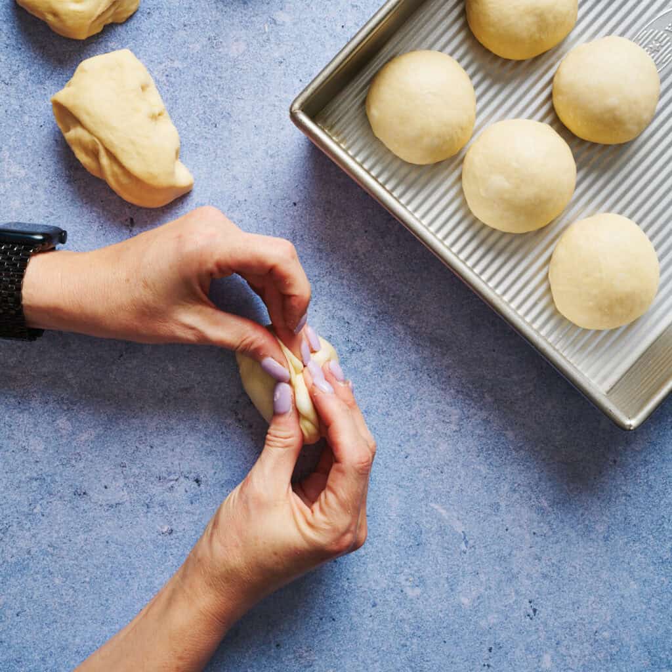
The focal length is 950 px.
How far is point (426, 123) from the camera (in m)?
0.53
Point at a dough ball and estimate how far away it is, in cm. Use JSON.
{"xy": [122, 130], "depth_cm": 54.3}
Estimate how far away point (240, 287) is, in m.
0.57
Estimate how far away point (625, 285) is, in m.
0.53
